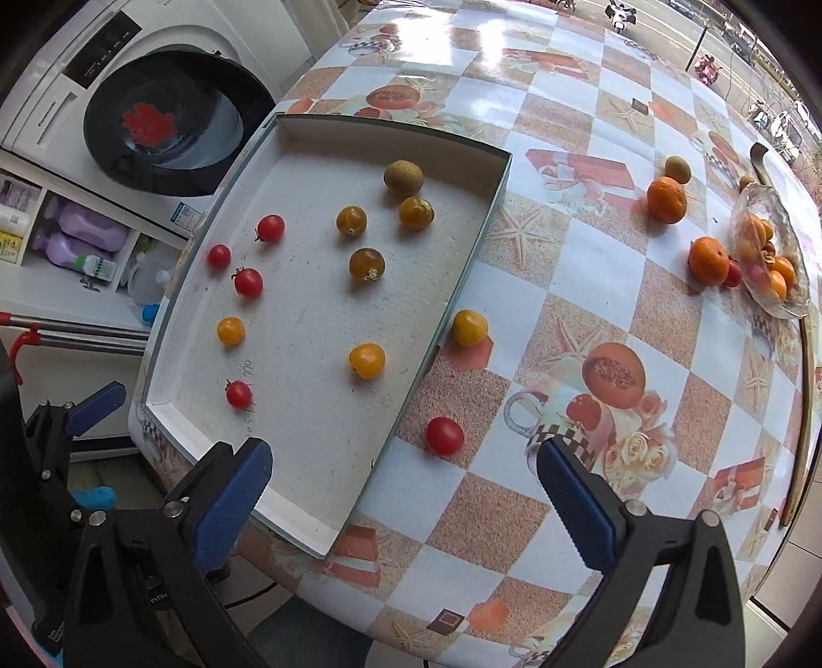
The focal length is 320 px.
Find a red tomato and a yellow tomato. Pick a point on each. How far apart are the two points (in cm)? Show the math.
Red tomato: at (238, 394), depth ≈ 20.4 cm
Yellow tomato: at (469, 328), depth ≈ 18.1 cm
Gap in the image plane ≈ 16.4 cm
Depth gap = 20.4 − 18.1 = 2.3 cm
Total distance = √(gap in the image plane² + depth gap²) = √(16.4² + 2.3²) = 16.6 cm
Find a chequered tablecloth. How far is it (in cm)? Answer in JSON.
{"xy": [591, 257], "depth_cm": 18.5}
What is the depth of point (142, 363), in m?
0.257
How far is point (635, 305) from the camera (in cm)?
17.6
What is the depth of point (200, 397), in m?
0.230
